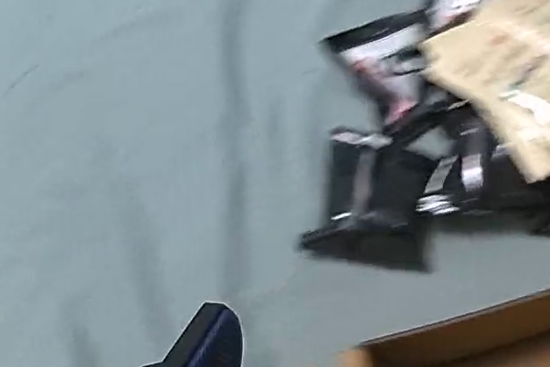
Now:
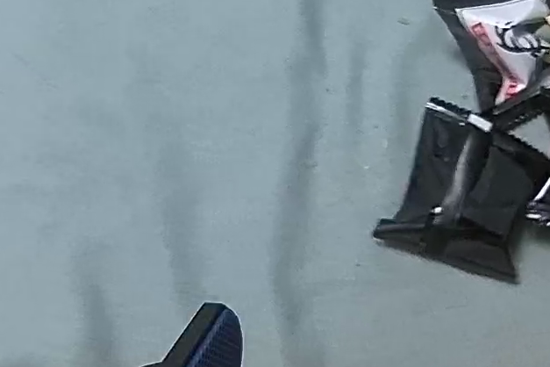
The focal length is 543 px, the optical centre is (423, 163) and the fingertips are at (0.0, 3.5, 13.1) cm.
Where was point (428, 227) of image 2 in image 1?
[338, 232]
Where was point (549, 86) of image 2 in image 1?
[438, 100]
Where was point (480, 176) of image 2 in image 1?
[378, 183]
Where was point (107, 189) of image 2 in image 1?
[80, 250]
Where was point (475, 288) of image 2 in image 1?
[394, 281]
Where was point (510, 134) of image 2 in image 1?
[407, 147]
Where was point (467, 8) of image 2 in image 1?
[354, 48]
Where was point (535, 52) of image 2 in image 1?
[416, 73]
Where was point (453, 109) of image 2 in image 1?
[354, 134]
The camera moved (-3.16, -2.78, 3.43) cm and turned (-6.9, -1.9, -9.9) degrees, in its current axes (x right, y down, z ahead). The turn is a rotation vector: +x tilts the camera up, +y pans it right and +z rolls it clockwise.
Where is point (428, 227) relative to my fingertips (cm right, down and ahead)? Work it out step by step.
Same point in image 1: (338, 232)
Lens distortion: small
Without the rotation = (338, 232) rotated by (6.9, 1.9, 9.9) degrees = (352, 153)
Disparity in x = 352 − 428 = -76 px
Pixels from centre = 352 − 423 = -71 px
Depth = (focal length × move right − pixels from centre × move ahead) ÷ disparity = (543 × (-3.16) − (-71) × 3.43) ÷ (-76) = (-1715.88 − (-243.53)) ÷ (-76) = -1472.35 ÷ (-76) = 19.4 cm
Right of the camera = (x − centre x) × depth ÷ focal length = (428 − 423) × 19.4 ÷ 543 = 0.2 cm
Down from the camera = (y − centre y) × depth ÷ focal length = (227 − 163) × 19.4 ÷ 543 = 2.3 cm
Offset = (right, down, depth) − fingertips = (0.2, 2.3, 19.4) − (0.0, 3.5, 13.1) = (0.2, -1.2, 6.3) cm
Would the fingertips close on that exact spot? no
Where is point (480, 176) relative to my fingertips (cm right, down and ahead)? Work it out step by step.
Same point in image 1: (378, 183)
Lens distortion: small
Without the rotation = (378, 183) rotated by (6.9, 1.9, 9.9) degrees = (399, 111)
Disparity in x = 399 − 480 = -81 px
Pixels from centre = 399 − 423 = -24 px
Depth = (focal length × move right − pixels from centre × move ahead) ÷ disparity = (543 × (-3.16) − (-24) × 3.43) ÷ (-81) = (-1715.88 − (-82.32)) ÷ (-81) = -1633.56 ÷ (-81) = 20.2 cm
Right of the camera = (x − centre x) × depth ÷ focal length = (480 − 423) × 20.2 ÷ 543 = 2.1 cm
Down from the camera = (y − centre y) × depth ÷ focal length = (176 − 163) × 20.2 ÷ 543 = 0.5 cm
Offset = (right, down, depth) − fingertips = (2.1, 0.5, 20.2) − (0.0, 3.5, 13.1) = (2.1, -3.0, 7.1) cm
Would the fingertips close on that exact spot? no
